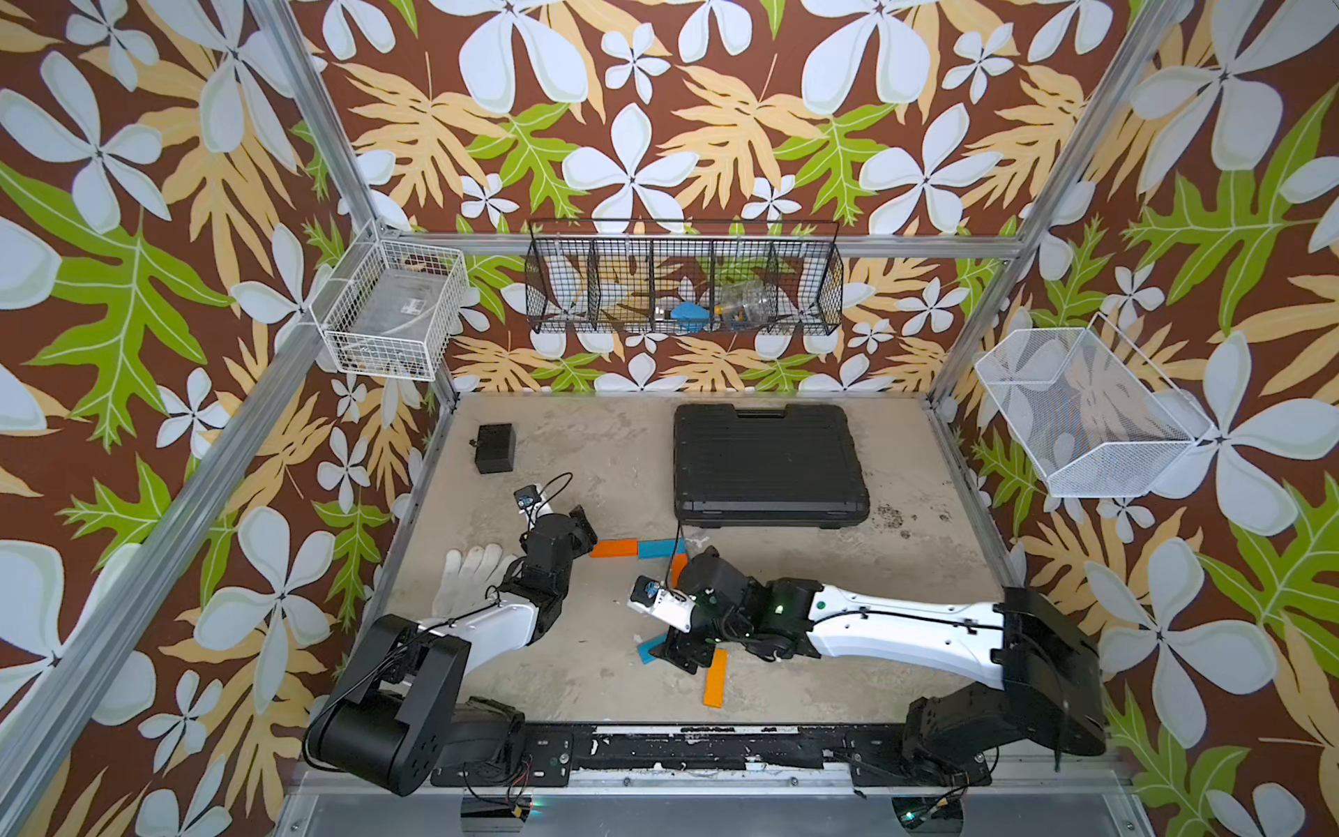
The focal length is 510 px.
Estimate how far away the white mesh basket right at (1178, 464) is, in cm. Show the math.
Endpoints: (1141, 499), (1214, 429)
Real size ≈ 13.1 cm
Size in pixels = √((1214 − 1141)² + (499 − 429)²) = 101 px
Depth = focal length × real size ÷ size in pixels = 510 × 13.1 ÷ 101 = 66.1 cm
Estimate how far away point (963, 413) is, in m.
1.19
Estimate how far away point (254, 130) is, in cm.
68.2
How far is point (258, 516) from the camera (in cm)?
67.9
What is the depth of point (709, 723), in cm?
79.1
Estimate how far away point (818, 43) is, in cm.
73.0
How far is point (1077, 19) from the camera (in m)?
0.72
